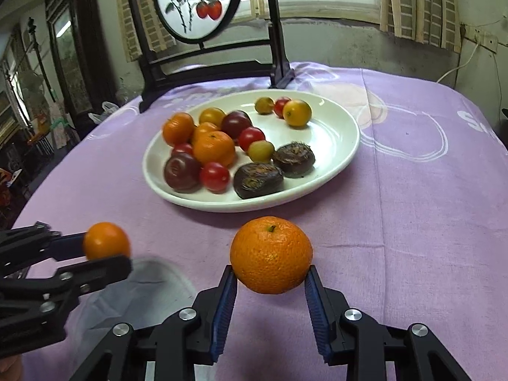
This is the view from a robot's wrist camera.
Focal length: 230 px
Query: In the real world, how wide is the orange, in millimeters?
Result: Close to 42 mm.
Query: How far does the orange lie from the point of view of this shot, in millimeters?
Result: Its depth is about 106 mm.
